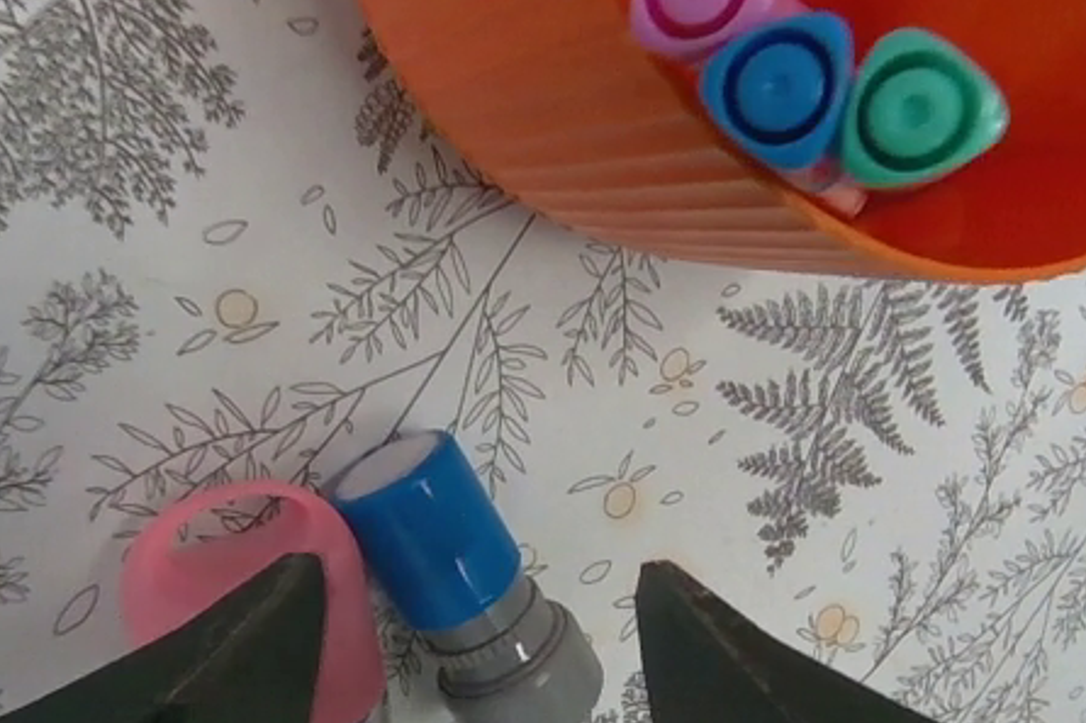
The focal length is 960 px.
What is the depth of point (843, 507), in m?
0.252
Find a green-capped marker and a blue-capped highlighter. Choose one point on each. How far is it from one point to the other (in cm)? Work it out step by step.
Green-capped marker: pixel (928, 113), depth: about 7.7 cm
Blue-capped highlighter: pixel (517, 660), depth: about 18.7 cm
Offset in the image plane: about 7.3 cm
Depth offset = 18.7 - 7.7 = 11.0 cm
Straight-line distance = sqrt(offset in the image plane^2 + depth offset^2) = sqrt(7.3^2 + 11.0^2) = 13.2 cm
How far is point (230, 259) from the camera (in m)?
0.177
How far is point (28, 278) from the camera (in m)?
0.164
